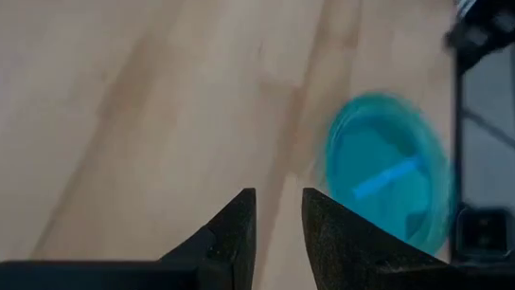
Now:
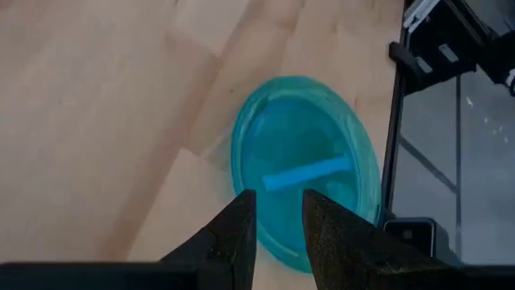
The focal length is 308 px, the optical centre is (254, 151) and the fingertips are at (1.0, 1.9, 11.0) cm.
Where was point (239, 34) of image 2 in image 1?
[313, 61]
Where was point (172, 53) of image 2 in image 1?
[265, 95]
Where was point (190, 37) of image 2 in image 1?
[276, 76]
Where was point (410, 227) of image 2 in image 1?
[485, 216]
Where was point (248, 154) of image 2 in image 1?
[338, 169]
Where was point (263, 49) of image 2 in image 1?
[334, 72]
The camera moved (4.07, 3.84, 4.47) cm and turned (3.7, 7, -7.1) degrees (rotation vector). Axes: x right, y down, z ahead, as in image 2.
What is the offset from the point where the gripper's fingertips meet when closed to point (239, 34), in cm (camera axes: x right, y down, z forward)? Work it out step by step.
In image 1: (313, 61)
Lens distortion: small
With the camera's turn undone = (313, 61) rotated by (-3.7, -7, 7.1) degrees = (283, 89)
Parallax in y = 89 - 34 = 55 px
Pixels from centre = 89 - 151 = -62 px
Depth = (focal length * move down - pixels from centre * move ahead) / parallax = (308 * 3.84 - (-62) * 4.47) / 55 = (1182.72 - (-277.14)) / 55 = 1459.86 / 55 = 26.5 cm
Right of the camera = (x - centre x) * depth / focal length = (239 - 254) * 26.5 / 308 = -1.3 cm
Down from the camera = (y - centre y) * depth / focal length = (34 - 151) * 26.5 / 308 = -10.1 cm
From the fingertips = (right, down, depth) - fingertips = (-1.3, -10.1, 26.5) - (1.0, 1.9, 11.0) = (-2.3, -12.0, 15.5) cm
Between the fingers? no
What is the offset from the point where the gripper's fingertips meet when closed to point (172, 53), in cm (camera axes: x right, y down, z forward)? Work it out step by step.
In image 1: (265, 95)
Lens distortion: small
With the camera's turn undone = (265, 95) rotated by (-3.7, -7, 7.1) degrees = (233, 115)
Parallax in y = 115 - 53 = 62 px
Pixels from centre = 115 - 151 = -36 px
Depth = (focal length * move down - pixels from centre * move ahead) / parallax = (308 * 3.84 - (-36) * 4.47) / 62 = (1182.72 - (-160.92)) / 62 = 1343.64 / 62 = 21.7 cm
Right of the camera = (x - centre x) * depth / focal length = (172 - 254) * 21.7 / 308 = -5.8 cm
Down from the camera = (y - centre y) * depth / focal length = (53 - 151) * 21.7 / 308 = -6.9 cm
From the fingertips = (right, down, depth) - fingertips = (-5.8, -6.9, 21.7) - (1.0, 1.9, 11.0) = (-6.8, -8.8, 10.7) cm
Between the fingers? no
